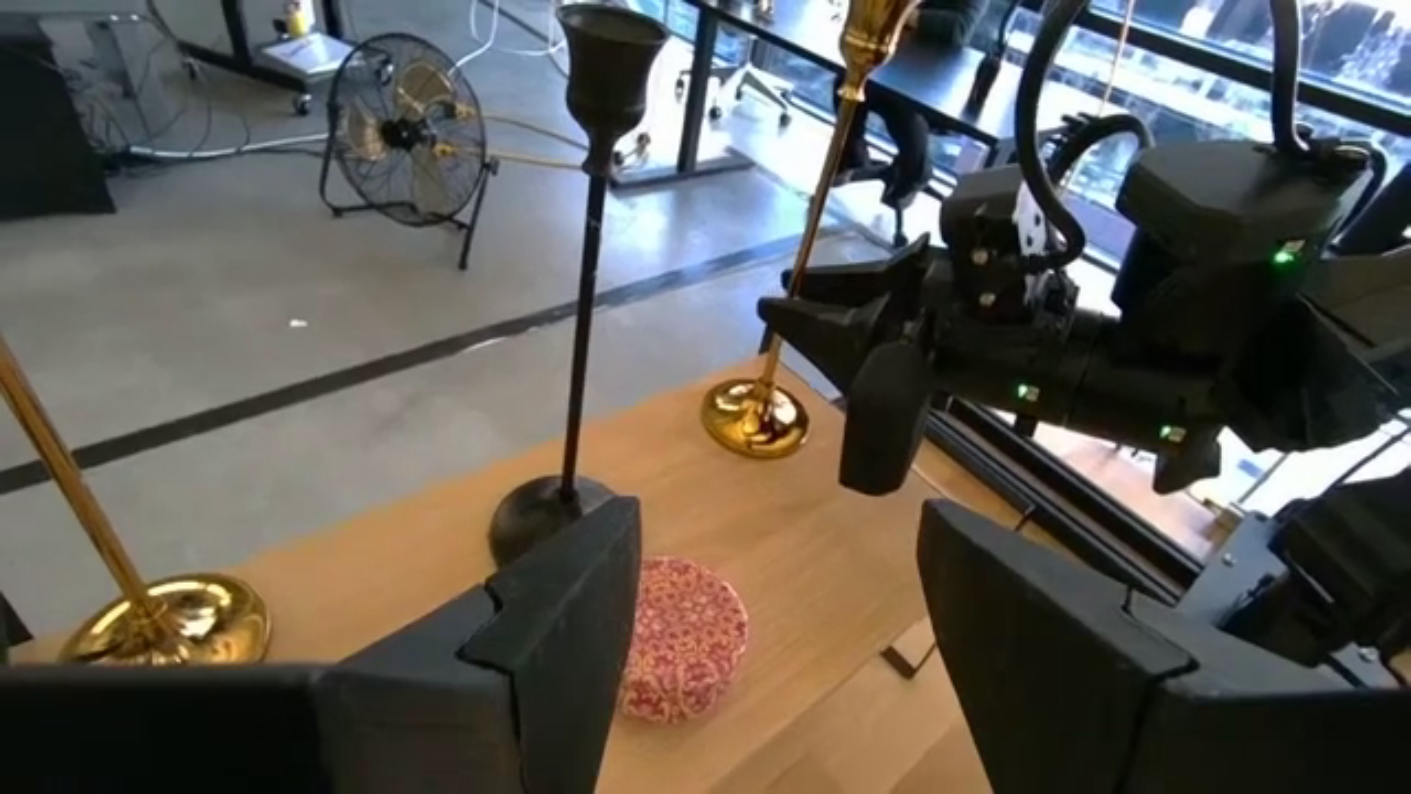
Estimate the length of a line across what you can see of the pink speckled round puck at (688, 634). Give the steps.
Physical size ≈ 6.1 cm
Edge pixels: (674, 723), (700, 566)
Size in the image = √((700 − 674)² + (723 − 566)²) = 159 px
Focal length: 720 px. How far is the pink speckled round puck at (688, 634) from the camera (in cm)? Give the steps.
Depth = focal length × physical size ÷ size in the image = 720 × 6.1 ÷ 159 = 27.6 cm
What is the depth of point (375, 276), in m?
2.097
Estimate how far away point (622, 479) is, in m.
0.380
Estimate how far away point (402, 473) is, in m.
1.575
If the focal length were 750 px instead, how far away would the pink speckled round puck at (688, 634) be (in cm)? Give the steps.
Depth = focal length × physical size ÷ size in the image = 750 × 6.1 ÷ 159 = 28.8 cm
